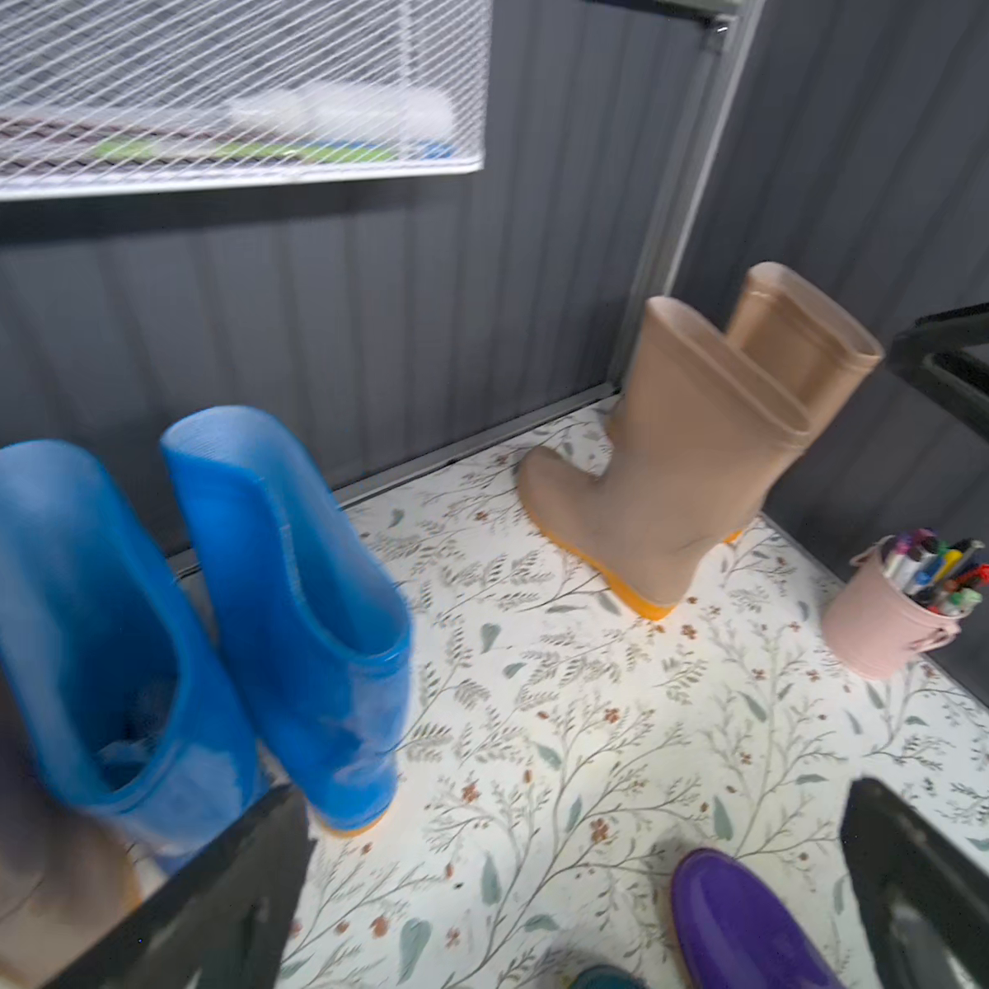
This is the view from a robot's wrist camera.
Were the beige boot at [717, 427] and the bright blue rubber rain boot at [294, 640] swapped, would the camera then see the bright blue rubber rain boot at [294, 640] to the left or right of the beige boot at [717, 427]? -> Right.
Moving straight from the camera at a steady speed, which of the bright blue rubber rain boot at [294, 640] or the beige boot at [717, 427] would be reached sooner? -> The bright blue rubber rain boot.
If the bright blue rubber rain boot at [294, 640] drifted to the left in the image, would it gain clearance from the beige boot at [717, 427]? -> Yes.
Switching sharp focus from the beige boot at [717, 427] to the bright blue rubber rain boot at [294, 640], should the focus distance move nearer or farther? -> Nearer.
